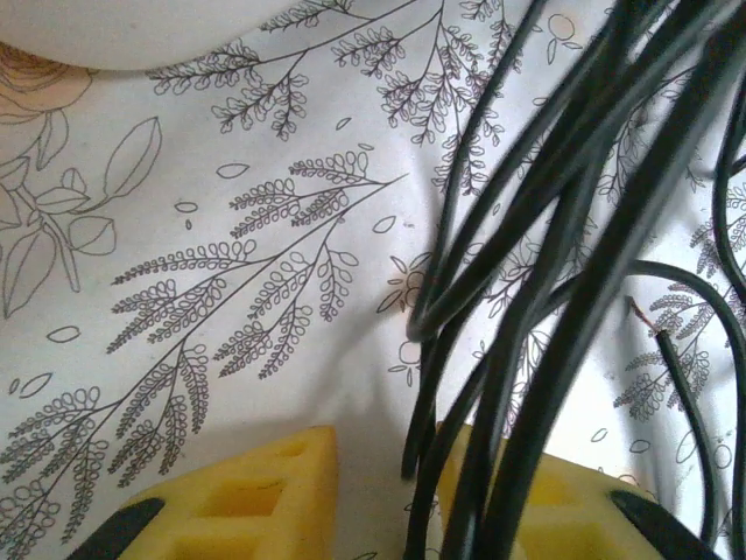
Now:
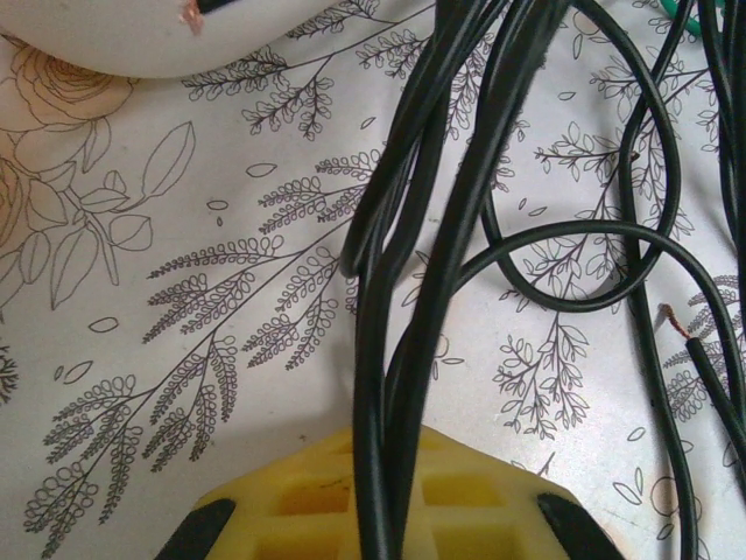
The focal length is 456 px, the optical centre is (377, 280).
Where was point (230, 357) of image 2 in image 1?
[200, 366]
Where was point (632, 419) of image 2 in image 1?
[595, 420]
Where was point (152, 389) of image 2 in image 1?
[117, 401]
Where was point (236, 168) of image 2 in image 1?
[205, 168]
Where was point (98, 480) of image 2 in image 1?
[60, 498]
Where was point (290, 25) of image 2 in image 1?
[264, 17]
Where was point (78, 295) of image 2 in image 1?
[35, 303]
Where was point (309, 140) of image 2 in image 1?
[282, 140]
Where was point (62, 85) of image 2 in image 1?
[11, 72]
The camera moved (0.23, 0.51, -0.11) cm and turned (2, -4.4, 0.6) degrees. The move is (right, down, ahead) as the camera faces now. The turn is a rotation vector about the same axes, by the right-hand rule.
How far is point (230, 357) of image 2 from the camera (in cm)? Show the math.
In image 1: (200, 366)
Lens distortion: small
Without the rotation = (200, 366) rotated by (-2, 4.4, -0.6) degrees = (239, 382)
Shift in y = 382 - 357 = 25 px
Pixels from centre = 382 - 280 = 102 px
Depth = (focal length * move down - pixels from centre * move ahead) / shift = (456 * 0.51 - 102 * (-0.11)) / 25 = (232.56 - (-11.22)) / 25 = 243.78 / 25 = 9.8 cm
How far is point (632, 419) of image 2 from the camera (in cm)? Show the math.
In image 1: (595, 420)
Lens distortion: small
Without the rotation = (595, 420) rotated by (-2, 4.4, -0.6) degrees = (644, 441)
Shift in y = 441 - 419 = 22 px
Pixels from centre = 441 - 280 = 161 px
Depth = (focal length * move down - pixels from centre * move ahead) / shift = (456 * 0.51 - 161 * (-0.11)) / 22 = (232.56 - (-17.71)) / 22 = 250.27 / 22 = 11.4 cm
